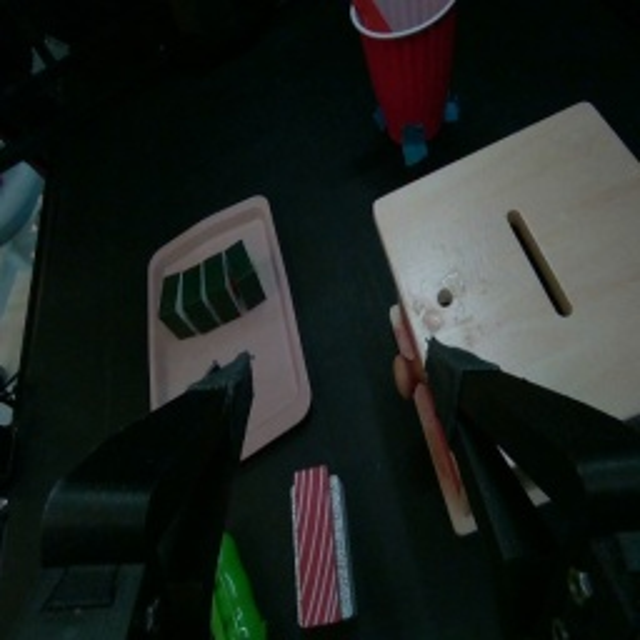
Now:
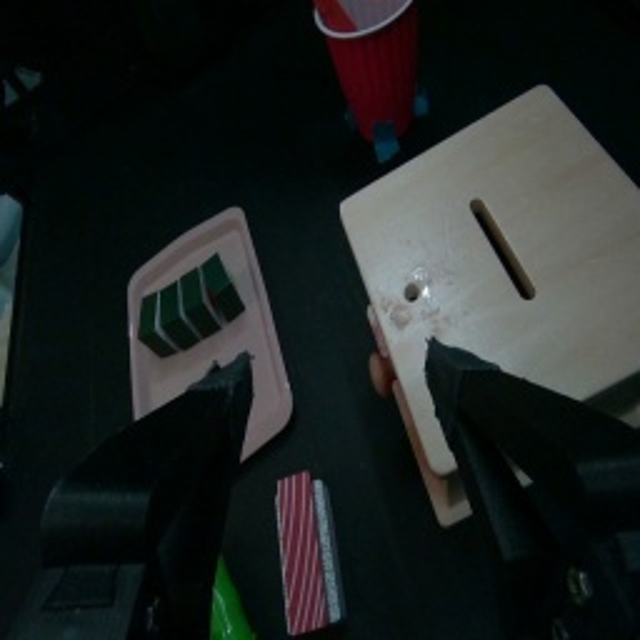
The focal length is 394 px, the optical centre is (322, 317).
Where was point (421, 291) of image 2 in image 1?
[454, 297]
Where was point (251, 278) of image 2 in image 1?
[273, 268]
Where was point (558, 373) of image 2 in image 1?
[592, 393]
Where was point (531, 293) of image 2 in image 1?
[567, 310]
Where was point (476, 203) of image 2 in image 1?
[513, 215]
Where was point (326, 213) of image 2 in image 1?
[353, 210]
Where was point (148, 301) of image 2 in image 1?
[170, 281]
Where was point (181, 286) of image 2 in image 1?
[203, 269]
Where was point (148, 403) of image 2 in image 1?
[165, 384]
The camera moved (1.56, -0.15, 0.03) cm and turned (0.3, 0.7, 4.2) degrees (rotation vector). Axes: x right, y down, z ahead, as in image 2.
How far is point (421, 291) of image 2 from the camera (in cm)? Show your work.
Match in image 1: (454, 297)
Lens distortion: small
With the camera's turn undone = (454, 297) rotated by (-0.3, -0.7, -4.2) degrees = (447, 290)
Parallax in x = 447 - 421 = 26 px
Pixels from centre = 447 - 322 = 125 px
Depth = (focal length * move right - pixels from centre * move ahead) / parallax = (394 * 1.56 - 125 * 0.03) / 26 = (614.64 - 3.75) / 26 = 610.89 / 26 = 23.5 cm
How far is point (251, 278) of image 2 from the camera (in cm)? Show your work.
Match in image 1: (273, 268)
Lens distortion: small, but non-square pixels can throw off triangulation
Depth ~ 41.7 cm
